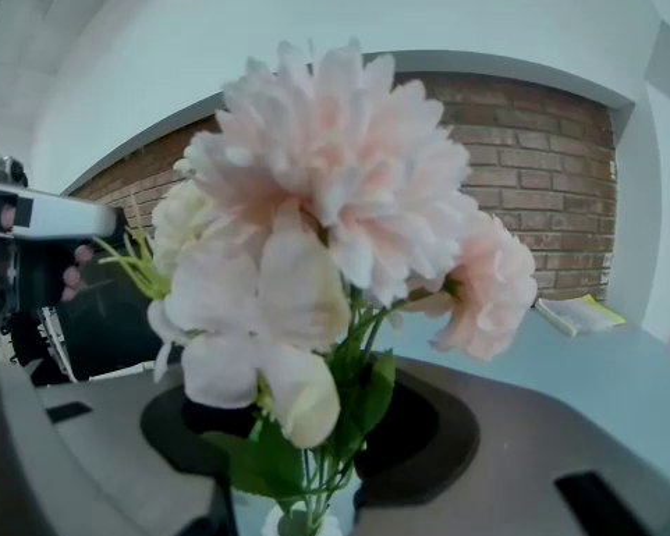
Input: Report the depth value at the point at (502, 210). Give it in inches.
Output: Approximately 19.8 in.
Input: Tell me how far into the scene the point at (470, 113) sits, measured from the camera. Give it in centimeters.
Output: Approximately 44.6 cm.
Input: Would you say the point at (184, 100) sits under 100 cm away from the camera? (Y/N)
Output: Y.
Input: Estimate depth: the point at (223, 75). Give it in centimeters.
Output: Approximately 40.0 cm.
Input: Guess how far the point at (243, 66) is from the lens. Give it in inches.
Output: Approximately 15.2 in.
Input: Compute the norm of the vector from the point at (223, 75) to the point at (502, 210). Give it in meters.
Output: Approximately 0.869 m.
